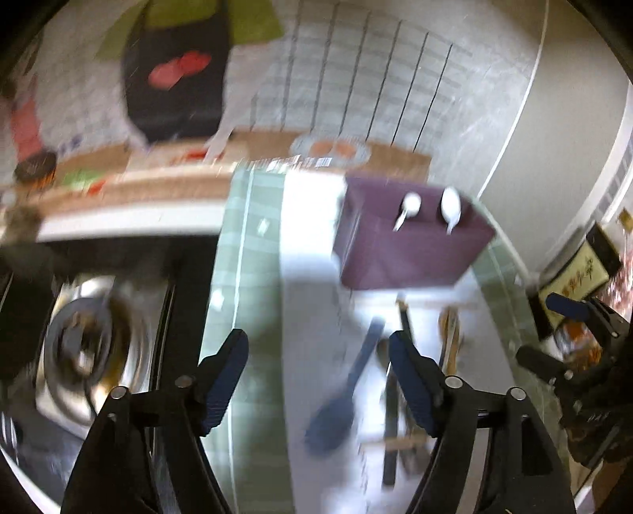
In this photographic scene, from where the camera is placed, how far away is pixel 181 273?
254mm

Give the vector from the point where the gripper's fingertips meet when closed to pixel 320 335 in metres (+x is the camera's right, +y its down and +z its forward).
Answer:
(0.004, 0.035, 0.109)

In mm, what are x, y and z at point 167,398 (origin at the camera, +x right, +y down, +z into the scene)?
(-50, 44, 61)

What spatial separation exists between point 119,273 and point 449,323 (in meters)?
0.414

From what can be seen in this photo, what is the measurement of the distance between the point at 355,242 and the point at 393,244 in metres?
0.037

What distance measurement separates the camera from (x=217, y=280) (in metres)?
0.253

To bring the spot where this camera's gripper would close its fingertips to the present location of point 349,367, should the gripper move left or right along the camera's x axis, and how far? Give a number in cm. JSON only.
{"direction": "right", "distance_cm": 3.1}

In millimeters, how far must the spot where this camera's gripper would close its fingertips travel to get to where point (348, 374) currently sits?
116

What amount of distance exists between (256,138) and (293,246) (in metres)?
0.160

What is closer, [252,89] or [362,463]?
[362,463]

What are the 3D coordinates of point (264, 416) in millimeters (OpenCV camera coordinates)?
(-46, 129, 178)

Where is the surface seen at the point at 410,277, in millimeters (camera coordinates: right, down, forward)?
(109, 12, 271)

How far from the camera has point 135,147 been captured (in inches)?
10.09

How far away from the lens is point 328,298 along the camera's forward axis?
269 millimetres

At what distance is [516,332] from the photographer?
27.1cm

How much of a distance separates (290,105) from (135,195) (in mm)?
285

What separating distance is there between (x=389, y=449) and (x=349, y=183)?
0.266 meters

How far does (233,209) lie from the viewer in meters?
0.285

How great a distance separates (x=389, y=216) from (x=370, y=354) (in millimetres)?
162

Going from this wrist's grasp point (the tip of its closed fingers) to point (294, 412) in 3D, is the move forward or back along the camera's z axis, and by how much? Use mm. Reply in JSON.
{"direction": "forward", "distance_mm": 57}

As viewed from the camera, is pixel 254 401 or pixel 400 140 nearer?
pixel 254 401

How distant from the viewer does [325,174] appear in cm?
34.1

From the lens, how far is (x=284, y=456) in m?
0.158

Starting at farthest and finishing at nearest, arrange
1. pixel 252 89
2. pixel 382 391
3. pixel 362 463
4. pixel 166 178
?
pixel 166 178 → pixel 252 89 → pixel 382 391 → pixel 362 463

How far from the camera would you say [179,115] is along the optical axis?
0.241 metres

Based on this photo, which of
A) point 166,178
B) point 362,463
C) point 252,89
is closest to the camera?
point 362,463

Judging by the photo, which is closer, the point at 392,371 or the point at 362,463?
the point at 362,463
